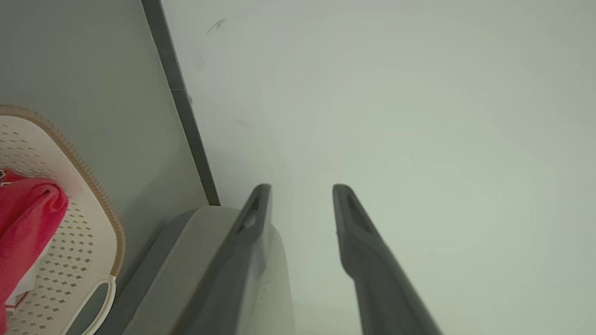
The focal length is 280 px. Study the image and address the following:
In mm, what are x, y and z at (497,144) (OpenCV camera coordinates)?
(552, -65, 752)

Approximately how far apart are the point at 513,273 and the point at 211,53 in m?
1.330

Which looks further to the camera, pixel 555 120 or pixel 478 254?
pixel 478 254

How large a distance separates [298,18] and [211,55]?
0.844 ft

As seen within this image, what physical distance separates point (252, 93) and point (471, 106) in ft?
1.938

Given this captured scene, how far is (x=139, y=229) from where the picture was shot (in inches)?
29.52

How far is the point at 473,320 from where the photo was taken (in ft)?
4.212

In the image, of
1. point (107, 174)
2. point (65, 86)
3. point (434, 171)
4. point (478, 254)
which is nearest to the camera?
point (65, 86)

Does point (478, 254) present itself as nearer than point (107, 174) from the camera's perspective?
No

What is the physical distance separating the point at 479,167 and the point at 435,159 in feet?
0.428

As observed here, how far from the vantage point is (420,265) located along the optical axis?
1122mm

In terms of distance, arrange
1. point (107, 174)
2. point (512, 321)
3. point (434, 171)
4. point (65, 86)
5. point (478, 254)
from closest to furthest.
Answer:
point (65, 86)
point (107, 174)
point (434, 171)
point (478, 254)
point (512, 321)

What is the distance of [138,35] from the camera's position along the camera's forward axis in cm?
70.0

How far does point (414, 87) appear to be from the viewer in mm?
719

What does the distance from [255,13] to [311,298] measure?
4.301 feet

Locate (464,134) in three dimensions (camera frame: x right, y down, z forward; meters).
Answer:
(0.457, -0.092, 0.758)

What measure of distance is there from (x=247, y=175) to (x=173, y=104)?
1.080 feet

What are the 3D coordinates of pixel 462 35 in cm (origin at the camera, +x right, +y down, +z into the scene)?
(37.7, -30.5, 62.9)

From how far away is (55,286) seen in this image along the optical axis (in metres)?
0.424

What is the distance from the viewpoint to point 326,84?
0.761 meters

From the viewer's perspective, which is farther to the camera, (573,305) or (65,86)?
(573,305)

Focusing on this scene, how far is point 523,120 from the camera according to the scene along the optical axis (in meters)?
0.702

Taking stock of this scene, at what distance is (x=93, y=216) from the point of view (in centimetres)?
43.9
